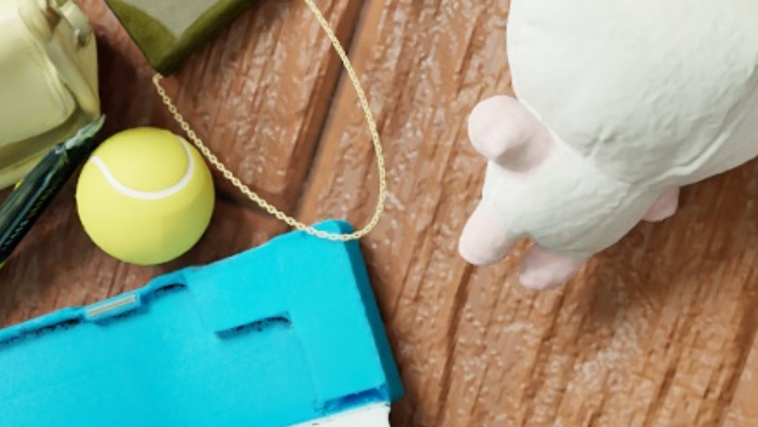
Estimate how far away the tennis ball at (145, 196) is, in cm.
75.7
